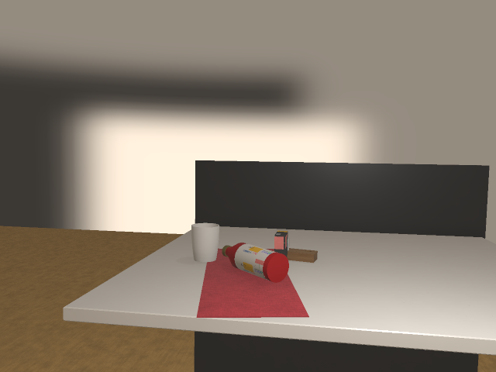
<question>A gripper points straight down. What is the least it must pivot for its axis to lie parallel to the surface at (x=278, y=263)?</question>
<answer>roughly 0°</answer>
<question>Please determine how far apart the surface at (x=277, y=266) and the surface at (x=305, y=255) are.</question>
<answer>roughly 21.1 centimeters</answer>
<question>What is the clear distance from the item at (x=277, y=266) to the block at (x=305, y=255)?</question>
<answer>roughly 11.5 centimeters</answer>
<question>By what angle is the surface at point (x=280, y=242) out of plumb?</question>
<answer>roughly 0°</answer>
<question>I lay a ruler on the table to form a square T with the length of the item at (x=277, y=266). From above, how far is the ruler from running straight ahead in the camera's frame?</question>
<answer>roughly 53°</answer>
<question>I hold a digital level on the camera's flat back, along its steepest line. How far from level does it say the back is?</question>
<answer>roughly 86°</answer>
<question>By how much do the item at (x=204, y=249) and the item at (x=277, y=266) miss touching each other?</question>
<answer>roughly 3.0 centimeters</answer>
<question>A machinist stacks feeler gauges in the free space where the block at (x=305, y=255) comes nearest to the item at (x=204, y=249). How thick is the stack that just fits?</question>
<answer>roughly 17.3 centimeters</answer>
